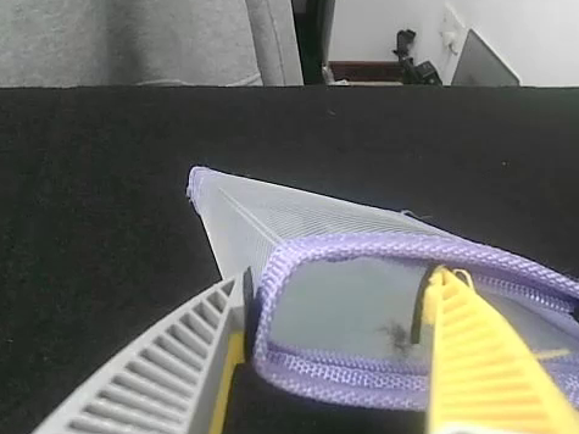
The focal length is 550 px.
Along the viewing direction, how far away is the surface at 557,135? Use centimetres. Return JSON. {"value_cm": 41.8}
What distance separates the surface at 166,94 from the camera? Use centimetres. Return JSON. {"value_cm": 41.6}
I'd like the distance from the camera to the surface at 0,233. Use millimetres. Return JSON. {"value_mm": 313}
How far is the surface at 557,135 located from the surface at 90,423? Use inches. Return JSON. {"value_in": 16.5}
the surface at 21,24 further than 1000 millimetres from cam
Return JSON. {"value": false}
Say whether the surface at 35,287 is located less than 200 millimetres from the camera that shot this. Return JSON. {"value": false}
